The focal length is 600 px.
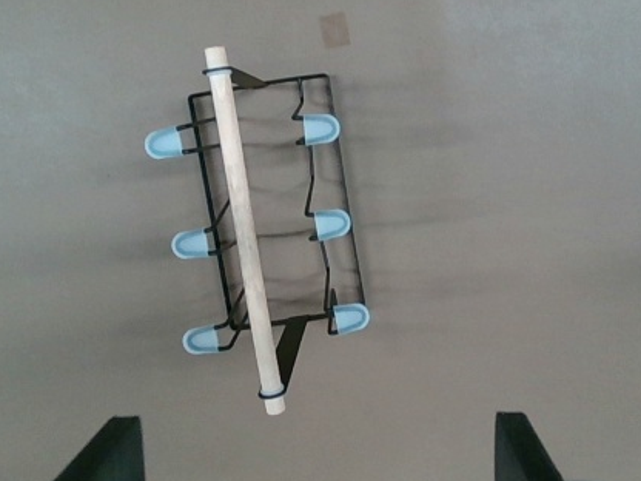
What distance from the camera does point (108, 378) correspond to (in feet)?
2.023

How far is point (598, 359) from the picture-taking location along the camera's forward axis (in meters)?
0.580

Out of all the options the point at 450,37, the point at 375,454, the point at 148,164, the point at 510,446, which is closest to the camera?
the point at 510,446

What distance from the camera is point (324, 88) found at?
54.6 cm

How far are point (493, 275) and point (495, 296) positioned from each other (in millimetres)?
22

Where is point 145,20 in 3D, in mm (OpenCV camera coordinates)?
(-160, -202, 545)

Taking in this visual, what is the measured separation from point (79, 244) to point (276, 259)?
19.1 cm

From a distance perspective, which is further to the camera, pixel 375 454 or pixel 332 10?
pixel 375 454

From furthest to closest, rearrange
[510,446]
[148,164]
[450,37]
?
1. [148,164]
2. [450,37]
3. [510,446]

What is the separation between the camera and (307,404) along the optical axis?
0.609 metres

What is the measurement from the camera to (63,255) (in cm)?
59.5

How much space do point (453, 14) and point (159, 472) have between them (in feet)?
1.756

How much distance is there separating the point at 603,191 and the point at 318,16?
0.314m

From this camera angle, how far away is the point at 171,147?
0.415 m

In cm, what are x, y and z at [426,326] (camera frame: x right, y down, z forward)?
(10.4, 8.3, 58.5)

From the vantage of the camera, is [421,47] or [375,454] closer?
[421,47]

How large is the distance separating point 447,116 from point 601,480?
40.1 cm

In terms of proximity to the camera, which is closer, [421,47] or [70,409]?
[421,47]

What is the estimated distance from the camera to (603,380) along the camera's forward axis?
0.584 metres

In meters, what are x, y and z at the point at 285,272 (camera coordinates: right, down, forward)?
(-0.033, 0.030, 0.583)

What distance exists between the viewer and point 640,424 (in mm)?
590

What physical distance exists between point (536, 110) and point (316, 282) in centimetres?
26.5

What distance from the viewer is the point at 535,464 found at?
12.1 cm
